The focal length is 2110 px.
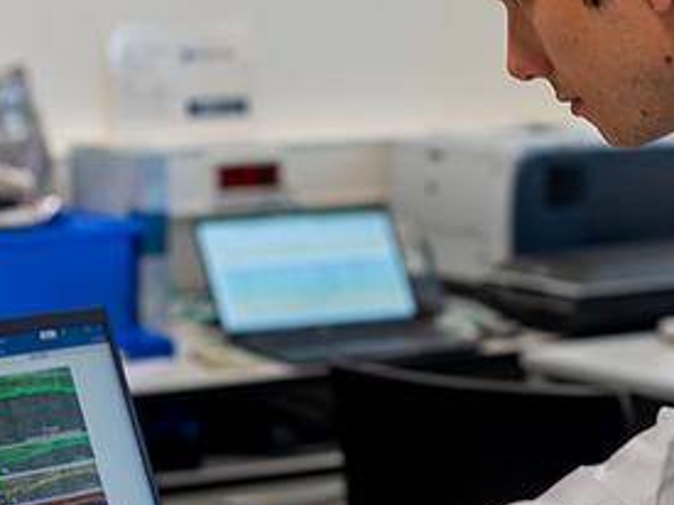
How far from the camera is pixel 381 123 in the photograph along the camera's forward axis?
12.6ft

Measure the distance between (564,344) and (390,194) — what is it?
26.3 inches

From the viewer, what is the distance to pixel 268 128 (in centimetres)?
371

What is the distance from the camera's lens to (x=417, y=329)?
321 cm

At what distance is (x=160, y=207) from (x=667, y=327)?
2.70 feet

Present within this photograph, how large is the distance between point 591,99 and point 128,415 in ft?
1.41

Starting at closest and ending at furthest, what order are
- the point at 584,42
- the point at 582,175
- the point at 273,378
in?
the point at 584,42 < the point at 273,378 < the point at 582,175

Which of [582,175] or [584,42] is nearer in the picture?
[584,42]

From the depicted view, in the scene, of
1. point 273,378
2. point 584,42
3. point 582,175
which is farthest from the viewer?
point 582,175

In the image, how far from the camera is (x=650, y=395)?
293cm

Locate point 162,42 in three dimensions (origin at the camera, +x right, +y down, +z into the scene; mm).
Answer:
(-292, -352, 3564)

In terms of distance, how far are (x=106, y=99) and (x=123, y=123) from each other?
5cm

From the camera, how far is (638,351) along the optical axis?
3106 mm

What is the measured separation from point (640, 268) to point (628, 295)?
0.30ft

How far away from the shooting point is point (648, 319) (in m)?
3.26

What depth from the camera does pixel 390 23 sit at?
3.82 metres

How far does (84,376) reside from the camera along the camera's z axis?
5.06 ft

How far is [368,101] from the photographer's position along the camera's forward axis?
12.5 feet

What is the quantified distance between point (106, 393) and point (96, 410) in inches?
0.6

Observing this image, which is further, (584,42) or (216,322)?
(216,322)

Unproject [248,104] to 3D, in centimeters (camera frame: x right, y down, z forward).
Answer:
(-15, -26, 366)

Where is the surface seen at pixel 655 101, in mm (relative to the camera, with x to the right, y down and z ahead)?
(206, -97, 1353)

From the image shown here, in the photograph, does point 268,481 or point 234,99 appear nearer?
point 268,481
